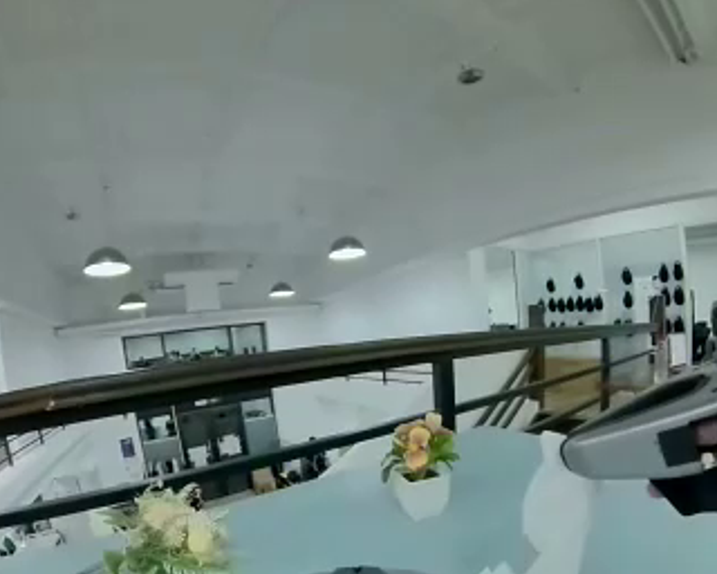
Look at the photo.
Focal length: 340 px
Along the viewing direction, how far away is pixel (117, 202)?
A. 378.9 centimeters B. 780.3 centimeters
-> A.
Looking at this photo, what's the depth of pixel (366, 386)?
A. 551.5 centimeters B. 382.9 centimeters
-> A.
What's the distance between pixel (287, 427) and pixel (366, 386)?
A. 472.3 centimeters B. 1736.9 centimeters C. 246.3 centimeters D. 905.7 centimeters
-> C.
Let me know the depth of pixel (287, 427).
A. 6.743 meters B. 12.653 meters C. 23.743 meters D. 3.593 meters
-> A.
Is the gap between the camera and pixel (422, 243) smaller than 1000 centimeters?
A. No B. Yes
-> B.
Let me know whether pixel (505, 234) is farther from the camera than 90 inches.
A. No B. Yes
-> B.
